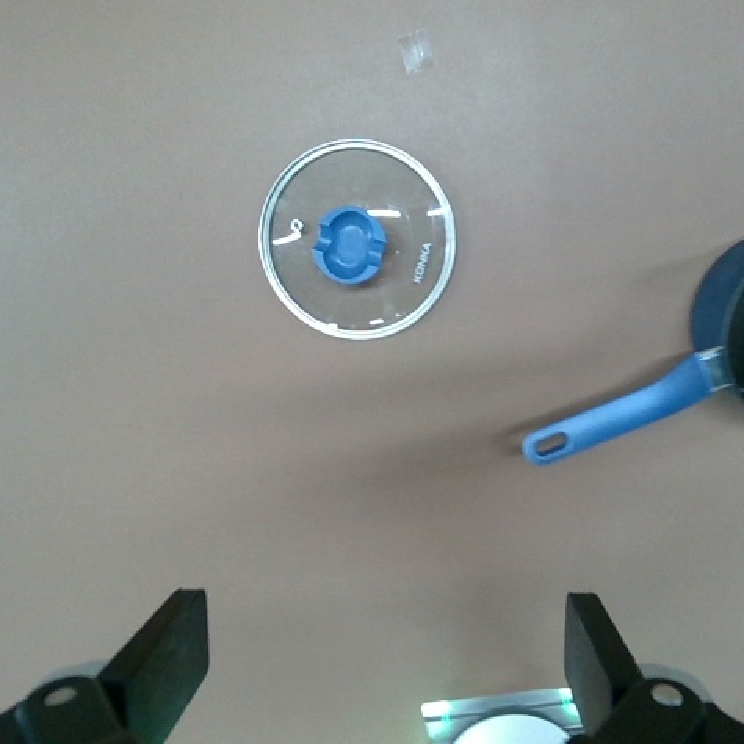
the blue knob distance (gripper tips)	0.368 m
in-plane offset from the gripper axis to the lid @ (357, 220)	Left 0.046 m and up 0.156 m
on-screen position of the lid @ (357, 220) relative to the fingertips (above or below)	Above
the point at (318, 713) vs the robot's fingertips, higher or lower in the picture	Lower
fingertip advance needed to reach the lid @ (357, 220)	0.331 m
